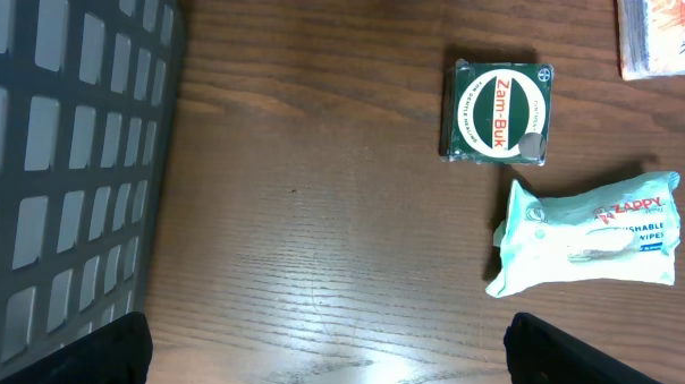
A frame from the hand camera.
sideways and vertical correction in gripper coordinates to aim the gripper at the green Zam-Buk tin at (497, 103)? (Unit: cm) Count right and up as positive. [11.0, 2.8]
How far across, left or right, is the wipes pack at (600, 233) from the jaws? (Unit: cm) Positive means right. 17.0
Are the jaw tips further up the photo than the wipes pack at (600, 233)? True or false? false
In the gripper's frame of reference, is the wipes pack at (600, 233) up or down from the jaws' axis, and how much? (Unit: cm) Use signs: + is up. -4.3
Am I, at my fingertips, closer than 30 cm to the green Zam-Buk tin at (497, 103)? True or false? true
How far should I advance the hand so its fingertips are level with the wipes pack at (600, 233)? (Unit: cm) 12.3
